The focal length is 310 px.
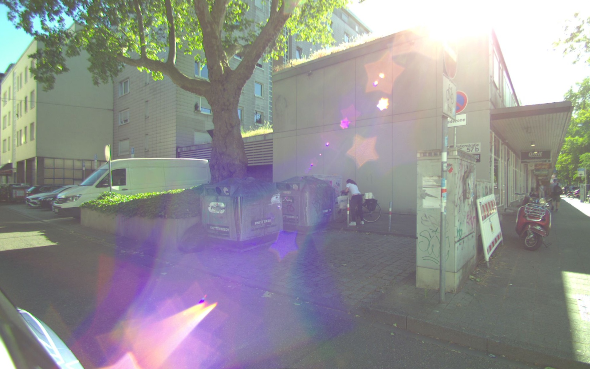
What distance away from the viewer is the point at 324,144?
14469mm

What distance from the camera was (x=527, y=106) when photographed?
9736mm

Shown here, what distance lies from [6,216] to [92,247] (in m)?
11.7

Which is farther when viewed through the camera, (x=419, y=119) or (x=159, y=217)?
(x=419, y=119)

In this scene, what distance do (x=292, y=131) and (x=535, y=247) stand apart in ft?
37.3

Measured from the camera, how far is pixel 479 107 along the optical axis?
410 inches

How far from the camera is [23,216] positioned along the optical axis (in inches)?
623

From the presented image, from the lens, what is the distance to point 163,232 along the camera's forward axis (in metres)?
7.44

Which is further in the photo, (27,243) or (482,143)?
(482,143)

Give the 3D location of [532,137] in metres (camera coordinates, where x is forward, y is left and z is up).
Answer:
(14.10, -11.12, 2.05)

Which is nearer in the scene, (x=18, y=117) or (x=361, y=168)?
(x=361, y=168)

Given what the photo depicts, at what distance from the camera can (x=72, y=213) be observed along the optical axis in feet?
38.7

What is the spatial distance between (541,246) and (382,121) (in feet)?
24.8

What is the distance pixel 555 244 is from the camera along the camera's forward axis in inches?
258

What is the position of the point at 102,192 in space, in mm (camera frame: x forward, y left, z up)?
(12516, 7688, -378)

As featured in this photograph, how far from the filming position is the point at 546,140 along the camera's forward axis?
14928 millimetres

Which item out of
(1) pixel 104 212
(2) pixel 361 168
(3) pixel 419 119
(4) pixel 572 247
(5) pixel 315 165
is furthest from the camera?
(5) pixel 315 165

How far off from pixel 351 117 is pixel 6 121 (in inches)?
1639

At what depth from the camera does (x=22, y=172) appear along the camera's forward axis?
105 ft

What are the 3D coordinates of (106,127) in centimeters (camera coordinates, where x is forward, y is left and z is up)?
(3031, 1816, 538)

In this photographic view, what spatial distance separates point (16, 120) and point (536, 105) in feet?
142

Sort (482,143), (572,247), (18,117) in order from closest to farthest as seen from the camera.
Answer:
(572,247) < (482,143) < (18,117)

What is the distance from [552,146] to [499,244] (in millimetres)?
14724
